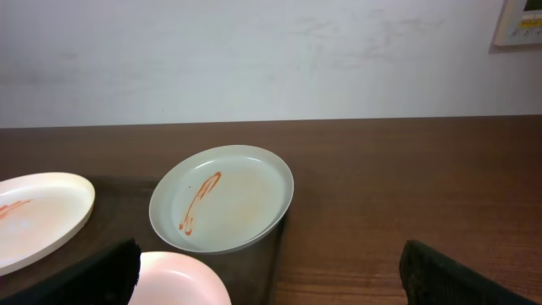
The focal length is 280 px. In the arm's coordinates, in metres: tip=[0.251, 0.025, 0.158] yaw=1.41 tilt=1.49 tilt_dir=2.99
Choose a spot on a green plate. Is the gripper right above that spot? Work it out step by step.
Green plate: at (225, 199)
Going straight down, the gripper lands: below the image
Gap right in the image ~ -0.075 m
Gap up in the image ~ 0.236 m
Image right, in the arm's axes = (cos(yaw), sin(yaw)) = (cos(1.41), sin(1.41)) = (0.160, 0.987)
Image up, in the arm's axes = (-sin(yaw), cos(yaw)) = (-0.987, 0.160)
Move = gap right * image right + gap up * image up = -0.075 * (0.160, 0.987) + 0.236 * (-0.987, 0.160) = (-0.245, -0.036) m
Target = tip + move = (0.251, 0.025) + (-0.245, -0.036) = (0.006, -0.011) m
Distance to move = sqrt((-0.245)**2 + (-0.036)**2) = 0.248 m
Lined up (within 0.02 m)? 0.248 >= 0.02, so no
